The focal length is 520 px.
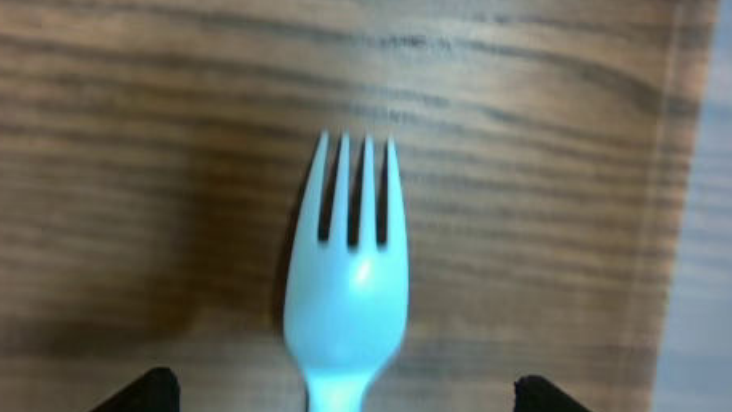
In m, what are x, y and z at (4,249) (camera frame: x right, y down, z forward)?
(-0.077, 0.009, 0.107)

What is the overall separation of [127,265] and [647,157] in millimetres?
121

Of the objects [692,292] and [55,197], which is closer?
[55,197]

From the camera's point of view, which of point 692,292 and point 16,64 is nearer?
point 16,64

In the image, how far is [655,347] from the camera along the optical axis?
0.130 metres

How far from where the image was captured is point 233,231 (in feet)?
0.371

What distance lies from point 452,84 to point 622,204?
0.164 feet

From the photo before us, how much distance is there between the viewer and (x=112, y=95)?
107 mm

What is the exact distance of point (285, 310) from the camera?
0.108 metres

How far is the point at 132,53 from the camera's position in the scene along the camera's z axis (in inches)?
4.19

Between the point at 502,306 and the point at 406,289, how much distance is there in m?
0.028

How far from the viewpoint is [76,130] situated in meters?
0.106

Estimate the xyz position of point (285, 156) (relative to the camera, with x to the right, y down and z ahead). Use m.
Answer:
(-0.017, -0.011, 0.113)

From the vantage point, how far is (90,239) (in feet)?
0.359

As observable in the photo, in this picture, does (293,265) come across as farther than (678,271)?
No

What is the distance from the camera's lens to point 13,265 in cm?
10.8

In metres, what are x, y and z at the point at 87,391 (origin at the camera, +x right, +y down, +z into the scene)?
(-0.062, 0.041, 0.113)

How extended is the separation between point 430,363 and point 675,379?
0.063m

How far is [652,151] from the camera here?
0.407 feet

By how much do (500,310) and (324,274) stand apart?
4.5 cm

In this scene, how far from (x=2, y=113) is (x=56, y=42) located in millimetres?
18
